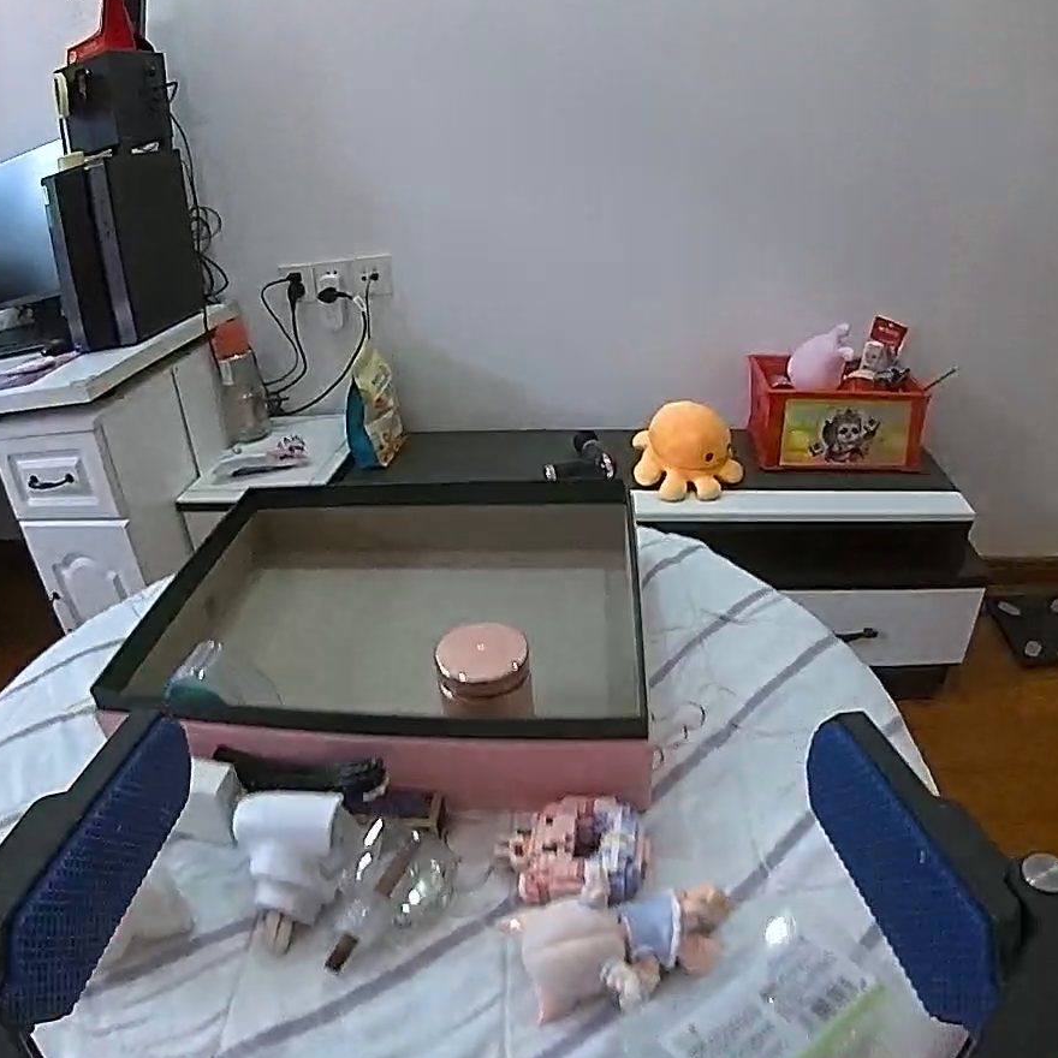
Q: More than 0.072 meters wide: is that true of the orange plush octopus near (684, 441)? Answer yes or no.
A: Yes
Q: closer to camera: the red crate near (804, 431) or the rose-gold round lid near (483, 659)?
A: The rose-gold round lid
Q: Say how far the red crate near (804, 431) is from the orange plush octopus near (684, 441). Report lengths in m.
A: 0.25 meters
